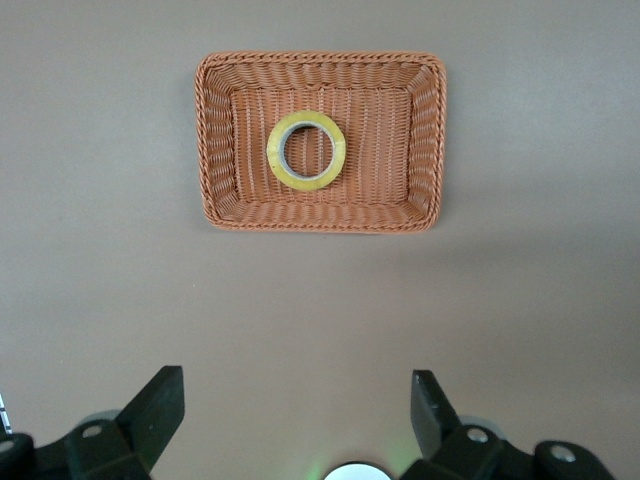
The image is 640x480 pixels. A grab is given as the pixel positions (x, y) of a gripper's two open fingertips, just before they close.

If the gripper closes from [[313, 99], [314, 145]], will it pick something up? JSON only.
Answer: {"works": true}

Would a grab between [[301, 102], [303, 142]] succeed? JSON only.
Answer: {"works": true}

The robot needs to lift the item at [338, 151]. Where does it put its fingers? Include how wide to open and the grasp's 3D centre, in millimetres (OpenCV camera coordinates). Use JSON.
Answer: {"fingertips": [[291, 192], [301, 166]], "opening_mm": 42, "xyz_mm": [-41, -99, 594]}

